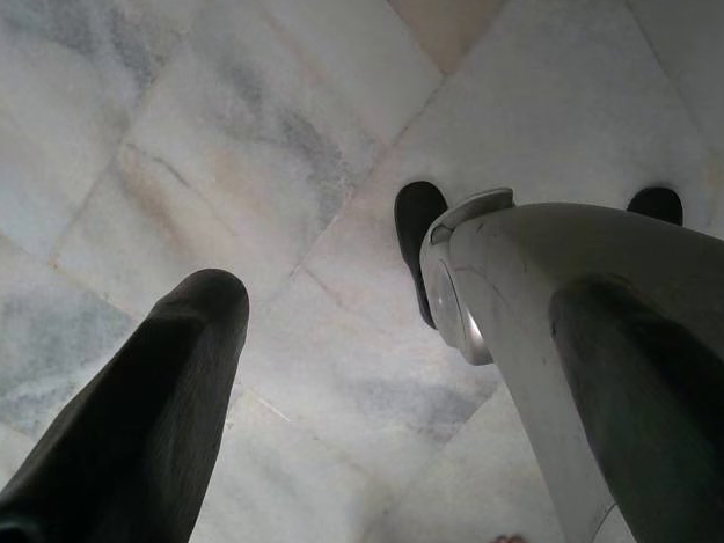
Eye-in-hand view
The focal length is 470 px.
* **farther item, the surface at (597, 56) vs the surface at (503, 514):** the surface at (503, 514)
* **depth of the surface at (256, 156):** 576 mm
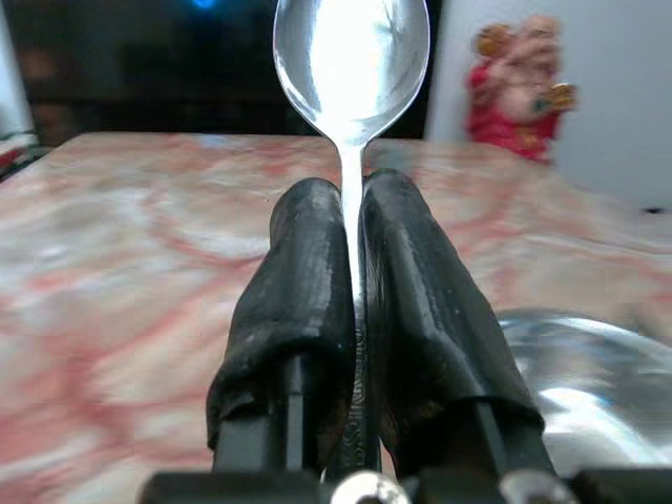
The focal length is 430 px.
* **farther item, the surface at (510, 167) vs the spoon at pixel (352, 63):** the surface at (510, 167)
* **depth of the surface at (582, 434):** 227 mm
